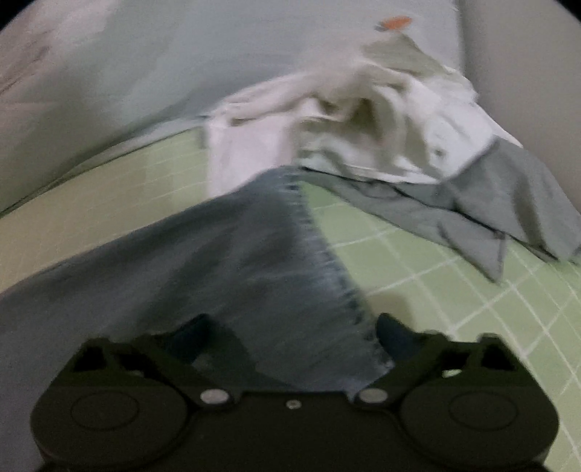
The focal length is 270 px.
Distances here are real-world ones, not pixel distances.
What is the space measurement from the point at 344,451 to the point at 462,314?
158 mm

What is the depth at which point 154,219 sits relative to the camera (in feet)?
0.81

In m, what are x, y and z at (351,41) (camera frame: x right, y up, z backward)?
(0.092, 0.338, -0.331)

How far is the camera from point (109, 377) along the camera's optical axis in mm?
53

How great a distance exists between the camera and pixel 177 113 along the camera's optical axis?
1.123ft

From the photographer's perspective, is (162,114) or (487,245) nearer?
(487,245)

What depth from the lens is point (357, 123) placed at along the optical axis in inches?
7.40

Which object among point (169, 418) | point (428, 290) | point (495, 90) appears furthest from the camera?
point (495, 90)

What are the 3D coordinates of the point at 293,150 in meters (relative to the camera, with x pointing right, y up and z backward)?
(-0.001, 0.082, -0.209)

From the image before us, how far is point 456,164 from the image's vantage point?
0.19 metres

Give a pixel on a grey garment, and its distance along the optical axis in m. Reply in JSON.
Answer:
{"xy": [490, 203], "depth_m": 0.193}

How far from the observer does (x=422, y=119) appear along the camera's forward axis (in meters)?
0.14

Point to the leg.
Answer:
(254, 261)

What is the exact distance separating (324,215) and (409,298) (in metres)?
0.10

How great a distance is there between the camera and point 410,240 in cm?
20.2

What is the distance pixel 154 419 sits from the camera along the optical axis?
0.139ft

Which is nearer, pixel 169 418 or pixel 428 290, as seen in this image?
pixel 169 418

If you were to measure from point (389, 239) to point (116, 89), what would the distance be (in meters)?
0.40

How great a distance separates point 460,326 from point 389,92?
6.43 inches
